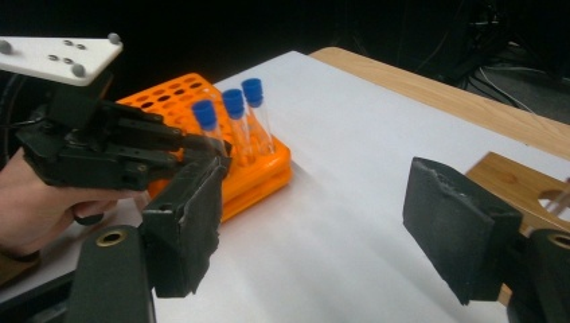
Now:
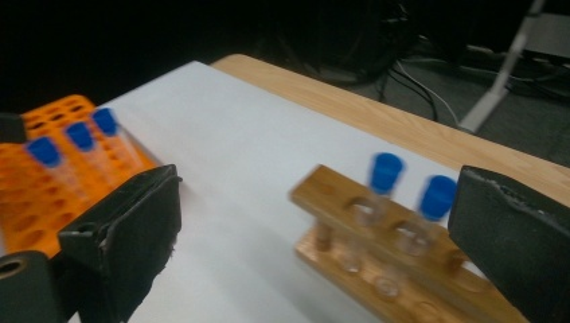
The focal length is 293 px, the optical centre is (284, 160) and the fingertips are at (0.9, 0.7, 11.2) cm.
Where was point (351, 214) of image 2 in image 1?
[543, 208]
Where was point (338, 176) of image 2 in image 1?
[517, 166]
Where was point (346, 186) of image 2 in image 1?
[532, 177]
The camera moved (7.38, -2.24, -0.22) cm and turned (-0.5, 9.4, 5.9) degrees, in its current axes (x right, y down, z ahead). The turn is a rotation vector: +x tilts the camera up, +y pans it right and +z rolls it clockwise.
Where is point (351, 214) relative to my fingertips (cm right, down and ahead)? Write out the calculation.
Same point in image 1: (543, 208)
Lens distortion: small
With the camera's turn undone = (543, 208) rotated by (0.5, -9.4, -5.9) degrees = (470, 179)
Parallax in x = 470 - 351 = 119 px
Pixels from centre = 470 - 284 = 186 px
Depth = (focal length * move right - pixels from centre * move ahead) / parallax = (293 * 7.38 - 186 * (-0.22)) / 119 = (2162.34 - (-40.92)) / 119 = 2203.26 / 119 = 18.5 cm
Right of the camera = (x - centre x) * depth / focal length = (351 - 284) * 18.5 / 293 = 4.2 cm
Down from the camera = (y - centre y) * depth / focal length = (214 - 160) * 18.5 / 293 = 3.4 cm
From the fingertips = (right, down, depth) - fingertips = (4.2, 3.4, 18.5) - (0.9, 0.7, 11.2) = (3.3, 2.7, 7.3) cm
Is that point where the fingertips would close? no
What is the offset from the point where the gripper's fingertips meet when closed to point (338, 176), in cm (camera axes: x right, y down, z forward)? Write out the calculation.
Same point in image 1: (517, 166)
Lens distortion: small
With the camera's turn undone = (517, 166) rotated by (0.5, -9.4, -5.9) degrees = (446, 144)
Parallax in x = 446 - 338 = 108 px
Pixels from centre = 446 - 284 = 162 px
Depth = (focal length * move right - pixels from centre * move ahead) / parallax = (293 * 7.38 - 162 * (-0.22)) / 108 = (2162.34 - (-35.64)) / 108 = 2197.98 / 108 = 20.4 cm
Right of the camera = (x - centre x) * depth / focal length = (338 - 284) * 20.4 / 293 = 3.8 cm
Down from the camera = (y - centre y) * depth / focal length = (176 - 160) * 20.4 / 293 = 1.1 cm
From the fingertips = (right, down, depth) - fingertips = (3.8, 1.1, 20.4) - (0.9, 0.7, 11.2) = (2.9, 0.4, 9.2) cm
Is that point where the fingertips would close? no
